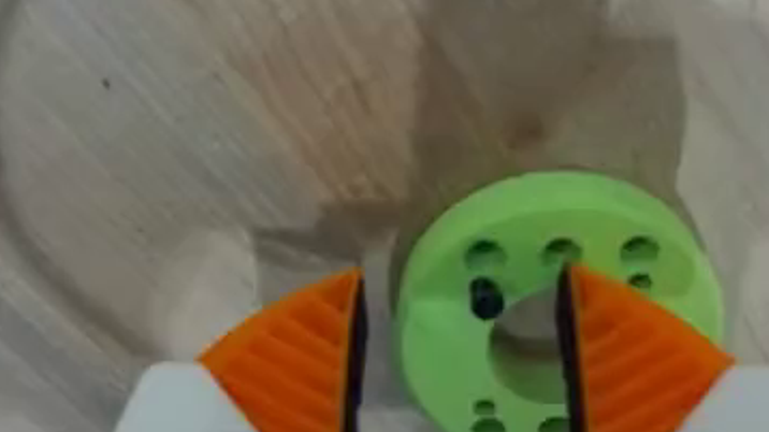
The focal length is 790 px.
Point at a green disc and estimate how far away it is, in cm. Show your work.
Position in the image: (546, 220)
Edges: (421, 402), (668, 209)
Size in the image = sqrt((668 - 421)**2 + (402 - 209)**2) = 313 px
Actual size ~ 8.4 cm
Distance = focal length * actual size / size in the image = 790 * 8.4 / 313 = 21.2 cm
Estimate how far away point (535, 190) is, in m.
0.20
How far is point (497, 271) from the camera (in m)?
0.21
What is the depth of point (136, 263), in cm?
22.1
